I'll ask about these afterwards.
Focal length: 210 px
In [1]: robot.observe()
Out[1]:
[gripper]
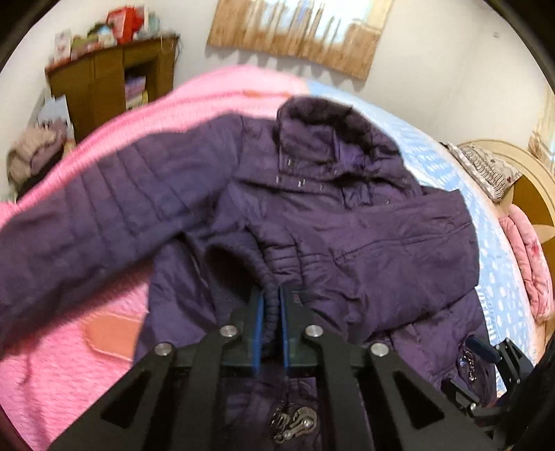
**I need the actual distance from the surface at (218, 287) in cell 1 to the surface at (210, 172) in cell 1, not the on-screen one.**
Around 111 mm, point to point.

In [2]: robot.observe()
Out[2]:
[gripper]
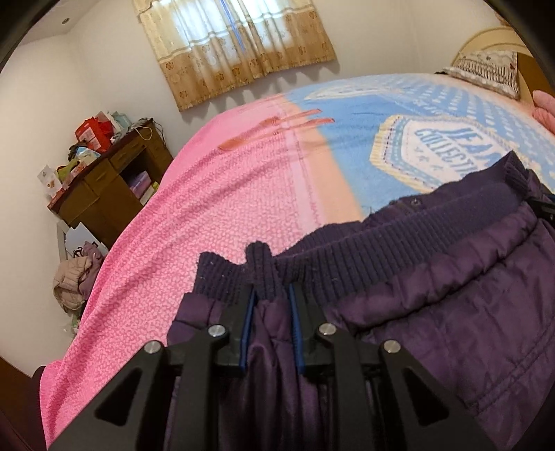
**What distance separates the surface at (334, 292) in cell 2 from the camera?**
The depth is 112 mm.

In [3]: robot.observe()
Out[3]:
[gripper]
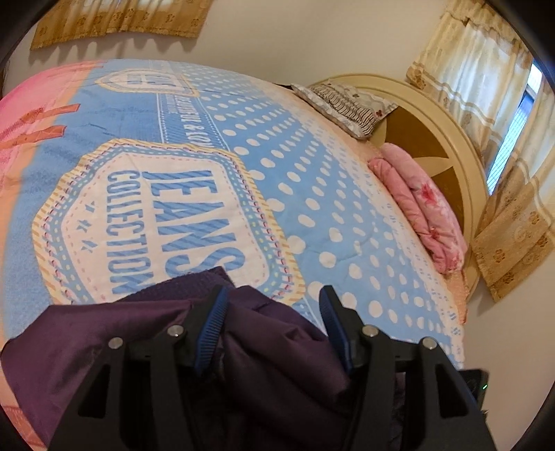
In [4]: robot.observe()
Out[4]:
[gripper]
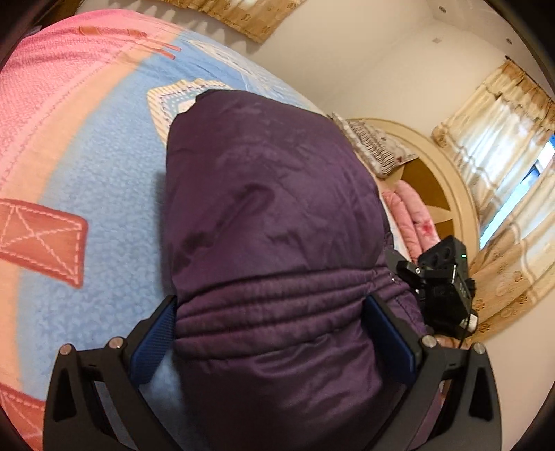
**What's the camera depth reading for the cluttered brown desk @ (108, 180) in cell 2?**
Roughly 1021 mm from the viewpoint.

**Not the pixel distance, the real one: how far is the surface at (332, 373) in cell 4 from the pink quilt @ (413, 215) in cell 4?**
roughly 873 mm

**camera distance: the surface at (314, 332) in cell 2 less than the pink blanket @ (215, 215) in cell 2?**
Yes

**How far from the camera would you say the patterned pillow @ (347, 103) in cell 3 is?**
Roughly 1039 mm.

